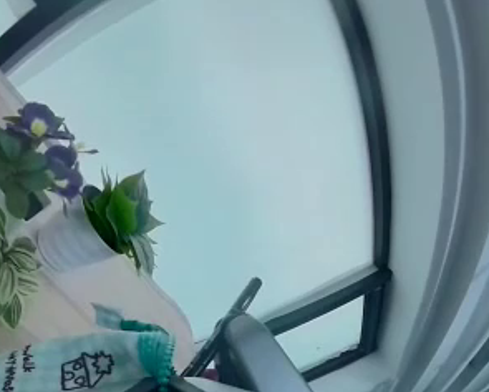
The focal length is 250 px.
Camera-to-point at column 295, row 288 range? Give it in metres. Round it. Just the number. 1.4
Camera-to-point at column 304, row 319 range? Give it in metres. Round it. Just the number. 1.4
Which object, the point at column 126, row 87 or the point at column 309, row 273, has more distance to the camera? point at column 309, row 273
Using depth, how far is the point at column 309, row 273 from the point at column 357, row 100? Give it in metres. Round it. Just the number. 0.8
